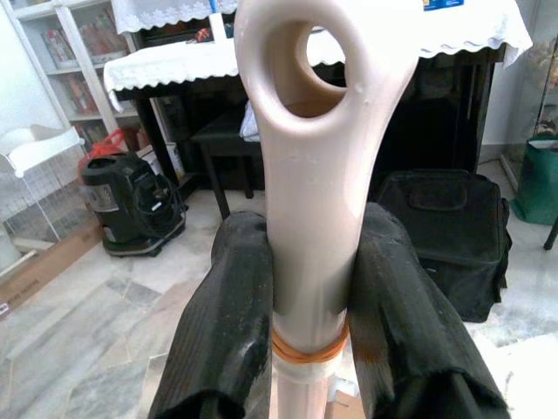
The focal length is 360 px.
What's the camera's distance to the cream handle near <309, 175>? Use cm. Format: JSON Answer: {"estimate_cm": 6.7}
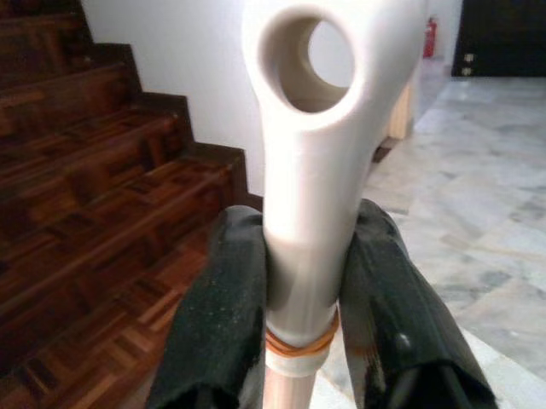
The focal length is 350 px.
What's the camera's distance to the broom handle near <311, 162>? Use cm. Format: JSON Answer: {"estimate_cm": 6.3}
